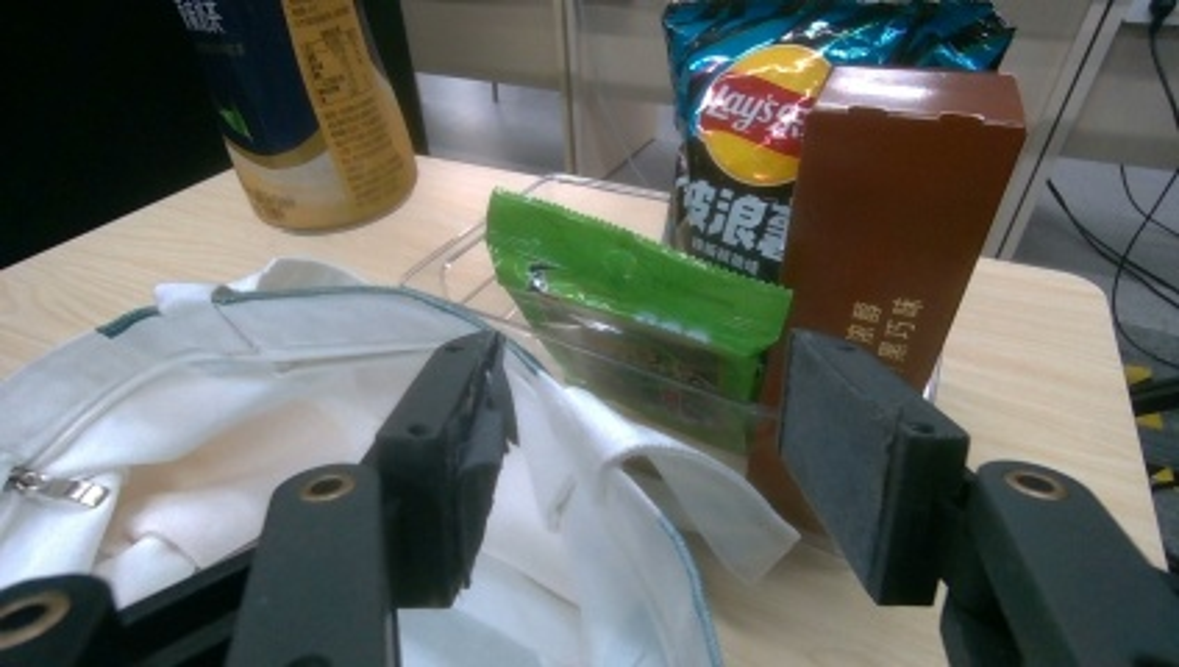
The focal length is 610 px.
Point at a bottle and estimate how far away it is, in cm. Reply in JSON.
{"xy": [304, 101], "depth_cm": 18.0}
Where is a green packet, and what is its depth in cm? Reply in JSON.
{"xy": [652, 318], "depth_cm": 21.4}
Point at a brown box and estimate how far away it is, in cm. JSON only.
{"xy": [916, 132], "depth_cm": 15.7}
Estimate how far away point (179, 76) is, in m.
1.16
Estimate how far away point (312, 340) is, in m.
0.21
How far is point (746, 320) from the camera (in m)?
0.20
